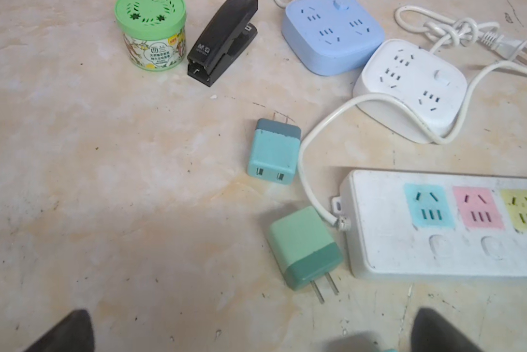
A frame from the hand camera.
(1) Which side edge of the image, left or right, would the green jar reach first if pushed sideways along the shortest route out?
Solution: Left
(2) Which of the plug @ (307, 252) or the green jar does not have the other one to its right, from the camera's view?
Solution: The plug
(3) If this photo were mirrored top-to-bottom, would the black stapler appear on the right or left of the long white power strip?
Solution: Left
(4) To bring the long white power strip to the middle of the view, should the image content be dragged left or right?
Solution: Left
(5) Trimming the picture strip by strip from its top, does the long white power strip survive longer than the green jar?
Solution: Yes
(6) If y counts upward from the bottom of the image, does min(y of the green jar, y of the plug) equal the y of the green jar?
Solution: No
